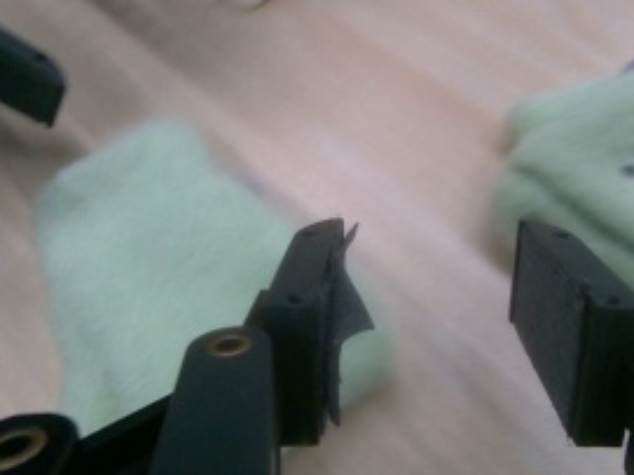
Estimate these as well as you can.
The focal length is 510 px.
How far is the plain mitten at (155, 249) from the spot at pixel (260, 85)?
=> 81 mm
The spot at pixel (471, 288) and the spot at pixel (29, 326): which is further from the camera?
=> The spot at pixel (29, 326)
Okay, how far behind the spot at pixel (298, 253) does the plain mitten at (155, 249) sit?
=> 64 mm
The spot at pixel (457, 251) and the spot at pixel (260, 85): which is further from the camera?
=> The spot at pixel (260, 85)
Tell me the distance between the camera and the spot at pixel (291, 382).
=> 71 mm
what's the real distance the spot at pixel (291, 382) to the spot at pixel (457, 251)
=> 92 mm
